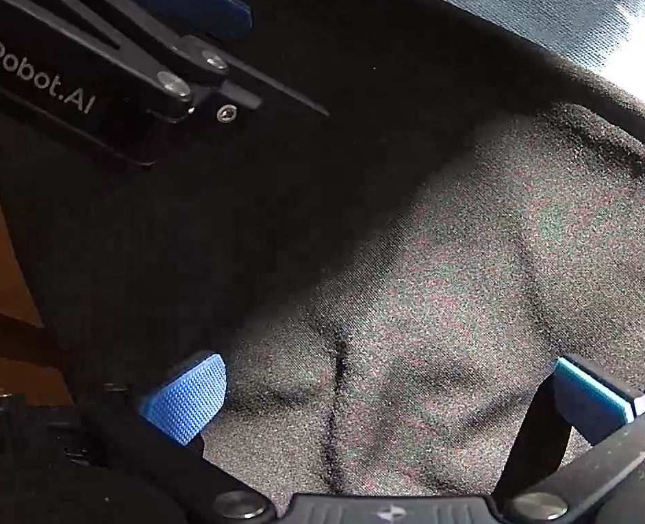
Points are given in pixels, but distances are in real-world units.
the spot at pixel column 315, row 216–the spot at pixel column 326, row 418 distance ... 6.4 centimeters
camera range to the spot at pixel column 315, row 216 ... 16.8 centimeters
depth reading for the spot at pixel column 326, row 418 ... 15.0 centimeters
